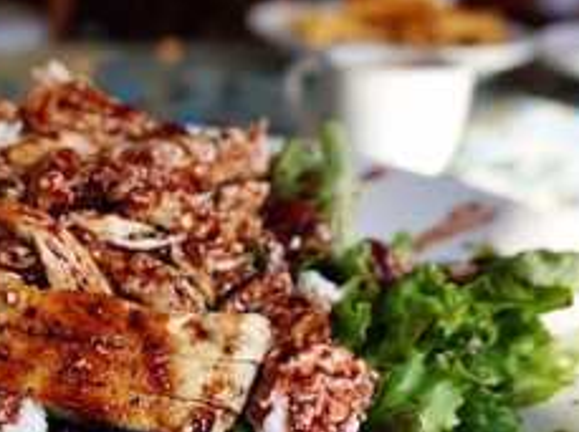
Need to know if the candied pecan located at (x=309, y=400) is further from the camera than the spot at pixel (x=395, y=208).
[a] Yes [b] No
b

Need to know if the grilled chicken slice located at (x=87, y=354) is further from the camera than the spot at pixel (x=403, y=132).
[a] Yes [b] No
b

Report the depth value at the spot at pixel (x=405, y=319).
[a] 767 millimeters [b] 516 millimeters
b

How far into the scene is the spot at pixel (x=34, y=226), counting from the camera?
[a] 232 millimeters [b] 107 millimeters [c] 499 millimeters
c

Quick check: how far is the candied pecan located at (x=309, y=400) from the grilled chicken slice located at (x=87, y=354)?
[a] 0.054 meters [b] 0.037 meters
a

